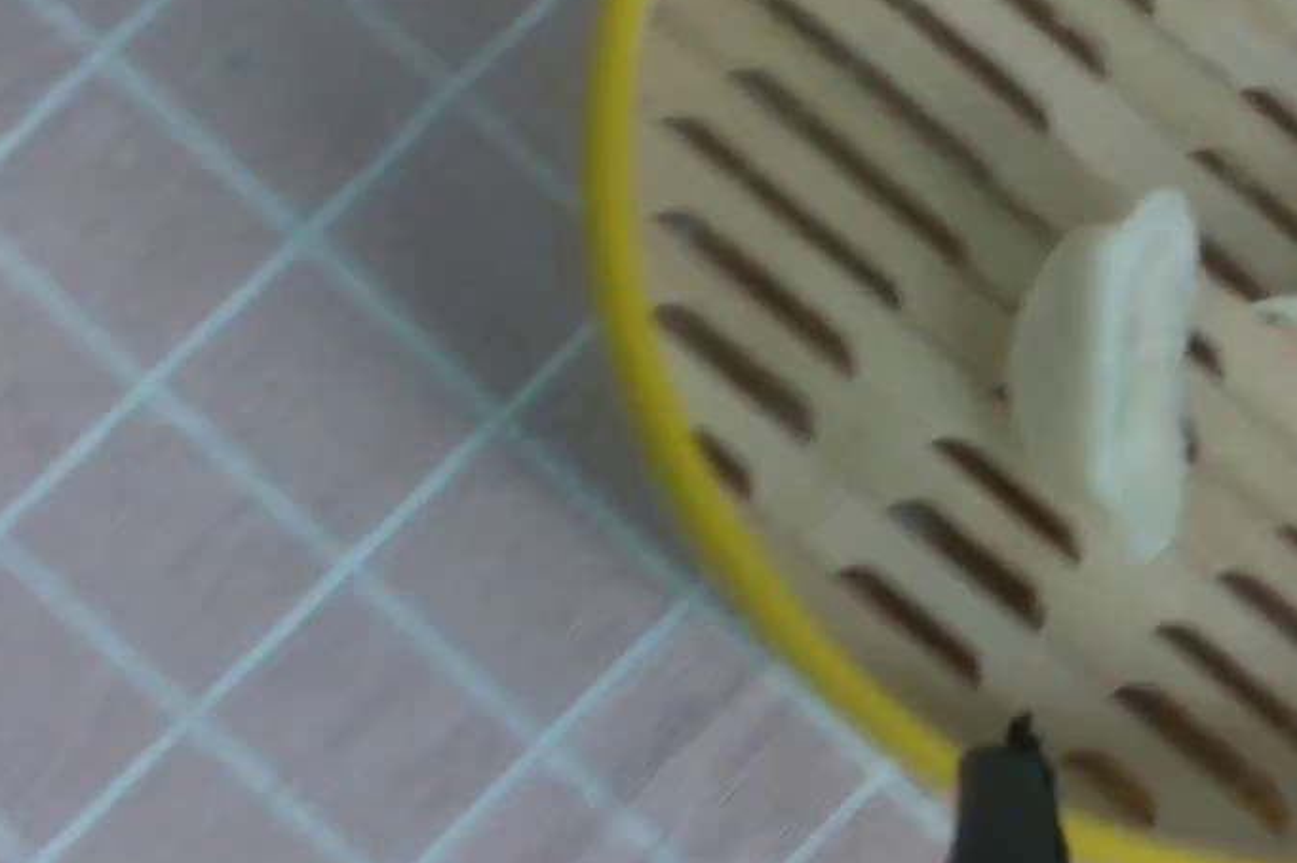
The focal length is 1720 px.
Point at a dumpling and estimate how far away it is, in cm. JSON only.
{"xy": [1107, 310], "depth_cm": 27.2}
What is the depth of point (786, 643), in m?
0.254
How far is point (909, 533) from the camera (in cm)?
29.4
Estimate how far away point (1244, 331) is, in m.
0.295
